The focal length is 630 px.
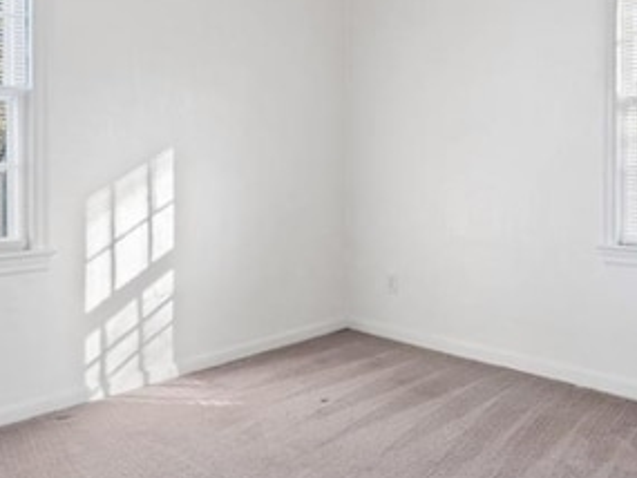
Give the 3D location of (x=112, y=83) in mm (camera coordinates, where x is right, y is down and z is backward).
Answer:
(-1052, -817, -3289)

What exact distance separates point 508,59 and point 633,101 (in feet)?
2.55

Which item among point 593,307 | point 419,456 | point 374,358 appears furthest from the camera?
point 374,358

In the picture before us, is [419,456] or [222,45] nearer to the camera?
[419,456]

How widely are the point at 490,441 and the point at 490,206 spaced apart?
56.4 inches

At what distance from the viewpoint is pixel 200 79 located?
144 inches

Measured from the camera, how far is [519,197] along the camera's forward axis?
11.7ft

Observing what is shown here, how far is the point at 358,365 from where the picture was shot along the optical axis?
3.83 metres

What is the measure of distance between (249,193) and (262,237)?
307 mm

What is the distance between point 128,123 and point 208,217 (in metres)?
0.74

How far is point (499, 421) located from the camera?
3.00m

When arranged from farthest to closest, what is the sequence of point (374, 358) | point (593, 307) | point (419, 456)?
point (374, 358)
point (593, 307)
point (419, 456)

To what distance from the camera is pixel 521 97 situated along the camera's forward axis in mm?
3471

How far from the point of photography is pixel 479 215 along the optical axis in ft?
12.4

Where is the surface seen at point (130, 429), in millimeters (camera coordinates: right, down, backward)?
(-832, 844, -3058)

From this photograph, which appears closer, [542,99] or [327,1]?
[542,99]

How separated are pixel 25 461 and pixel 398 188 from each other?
8.44 ft

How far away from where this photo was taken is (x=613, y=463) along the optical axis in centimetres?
257

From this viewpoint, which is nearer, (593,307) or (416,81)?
(593,307)

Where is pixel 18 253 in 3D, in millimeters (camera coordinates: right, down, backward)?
(-1374, 48, -3085)

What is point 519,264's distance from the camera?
361 cm

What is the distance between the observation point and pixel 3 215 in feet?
10.2

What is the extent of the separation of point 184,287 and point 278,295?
2.33 ft
